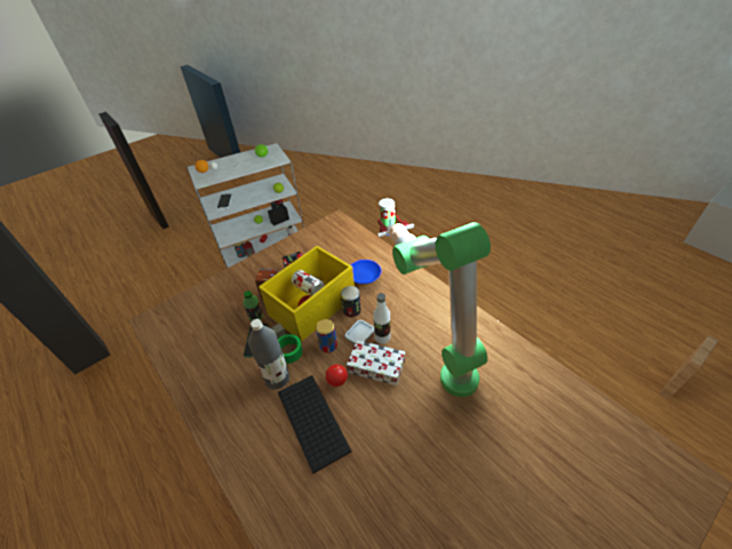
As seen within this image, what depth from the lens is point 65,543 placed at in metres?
1.91

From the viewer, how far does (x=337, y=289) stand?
5.115ft

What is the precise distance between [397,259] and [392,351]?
336mm

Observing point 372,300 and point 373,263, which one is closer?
point 372,300

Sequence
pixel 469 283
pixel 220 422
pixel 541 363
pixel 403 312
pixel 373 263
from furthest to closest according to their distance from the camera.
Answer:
1. pixel 373 263
2. pixel 403 312
3. pixel 541 363
4. pixel 220 422
5. pixel 469 283

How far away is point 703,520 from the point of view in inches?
41.78

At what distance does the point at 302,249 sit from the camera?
75.06 inches

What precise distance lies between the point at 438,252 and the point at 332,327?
1.704 ft

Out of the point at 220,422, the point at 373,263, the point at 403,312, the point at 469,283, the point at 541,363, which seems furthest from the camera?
the point at 373,263

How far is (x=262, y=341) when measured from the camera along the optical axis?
1222 mm

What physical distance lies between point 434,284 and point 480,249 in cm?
68.4

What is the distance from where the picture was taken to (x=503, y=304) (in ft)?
9.22

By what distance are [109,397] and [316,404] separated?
1809 millimetres

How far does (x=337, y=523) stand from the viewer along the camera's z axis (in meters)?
1.10

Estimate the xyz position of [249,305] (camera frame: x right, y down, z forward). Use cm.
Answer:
(-44.3, 12.0, 154.5)

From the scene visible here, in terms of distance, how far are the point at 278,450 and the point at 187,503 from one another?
3.760 feet

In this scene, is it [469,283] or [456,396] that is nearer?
[469,283]

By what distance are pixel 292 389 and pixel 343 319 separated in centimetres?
34.9

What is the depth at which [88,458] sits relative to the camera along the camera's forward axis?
219.0 cm

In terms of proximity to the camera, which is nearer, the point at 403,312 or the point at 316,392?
the point at 316,392

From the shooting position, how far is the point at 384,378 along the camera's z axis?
1.37m

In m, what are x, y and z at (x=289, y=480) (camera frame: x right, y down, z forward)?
(-0.222, 0.602, 1.180)

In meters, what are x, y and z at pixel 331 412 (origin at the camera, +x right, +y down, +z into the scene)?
(-0.113, 0.446, 1.310)
